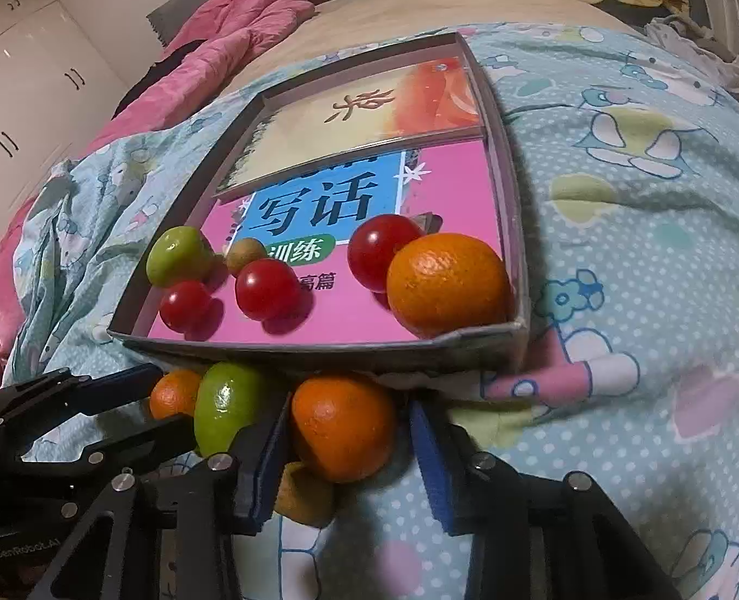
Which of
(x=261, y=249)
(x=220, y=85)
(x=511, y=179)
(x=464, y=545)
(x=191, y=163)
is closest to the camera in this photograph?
(x=464, y=545)

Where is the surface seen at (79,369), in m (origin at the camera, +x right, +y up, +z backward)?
(-0.258, -0.060, -0.210)

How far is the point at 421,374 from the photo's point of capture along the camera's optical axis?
0.103 meters

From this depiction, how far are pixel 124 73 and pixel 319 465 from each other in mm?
3086

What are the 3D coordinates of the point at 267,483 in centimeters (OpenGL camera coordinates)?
(-2.5, -4.6, -7.3)

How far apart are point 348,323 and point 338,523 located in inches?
3.17

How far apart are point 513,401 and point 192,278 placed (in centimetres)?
17.9

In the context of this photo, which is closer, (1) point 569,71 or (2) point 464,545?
(2) point 464,545

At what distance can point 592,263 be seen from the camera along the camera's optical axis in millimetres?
113

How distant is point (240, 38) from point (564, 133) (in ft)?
3.109

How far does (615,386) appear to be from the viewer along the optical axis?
0.075 m

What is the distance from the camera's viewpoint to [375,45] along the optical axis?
0.331 m

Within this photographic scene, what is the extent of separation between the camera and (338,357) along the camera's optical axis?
10.2 centimetres

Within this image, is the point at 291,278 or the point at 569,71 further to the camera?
the point at 569,71

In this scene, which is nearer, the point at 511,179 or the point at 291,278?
the point at 511,179

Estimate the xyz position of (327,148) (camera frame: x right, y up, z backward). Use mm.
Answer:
(-27, 103, -209)

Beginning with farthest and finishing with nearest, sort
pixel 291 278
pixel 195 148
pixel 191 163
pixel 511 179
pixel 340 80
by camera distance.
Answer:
pixel 195 148 → pixel 191 163 → pixel 340 80 → pixel 291 278 → pixel 511 179

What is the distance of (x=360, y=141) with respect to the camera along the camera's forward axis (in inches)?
7.79

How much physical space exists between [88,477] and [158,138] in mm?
520

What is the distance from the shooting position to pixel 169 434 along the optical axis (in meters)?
0.113

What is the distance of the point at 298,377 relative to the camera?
123mm

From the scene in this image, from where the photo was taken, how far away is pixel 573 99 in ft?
0.523

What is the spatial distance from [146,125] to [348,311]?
0.577 m
